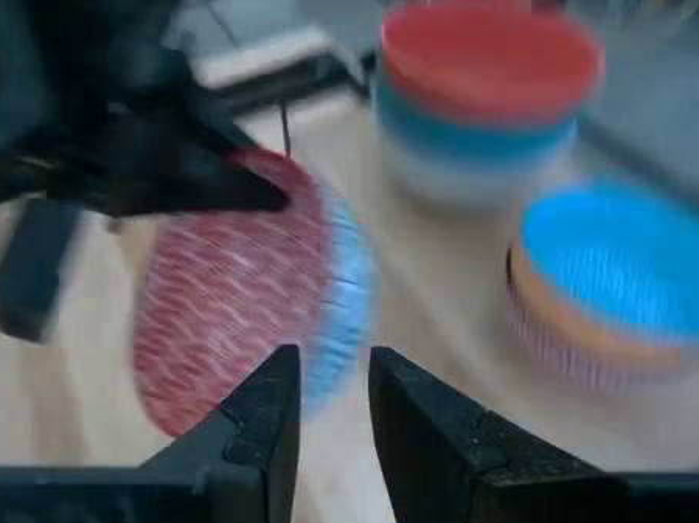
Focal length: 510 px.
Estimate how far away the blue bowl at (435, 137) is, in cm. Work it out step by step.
Physical size ≈ 13.2 cm
Opposite edges: (374, 103), (550, 150)
Apparent size = sqrt((550 - 374)^2 + (150 - 103)^2) = 182 px
Distance from the camera = focal length * physical size / apparent size = 510 * 13.2 / 182 = 37.0 cm
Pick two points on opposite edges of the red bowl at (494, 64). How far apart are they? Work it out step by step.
Physical size ≈ 14.5 cm
Opposite edges: (381, 56), (602, 72)
Apparent size = sqrt((602 - 381)^2 + (72 - 56)^2) = 222 px
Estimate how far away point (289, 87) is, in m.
0.767
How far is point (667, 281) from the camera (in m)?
0.280
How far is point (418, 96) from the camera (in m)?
0.341
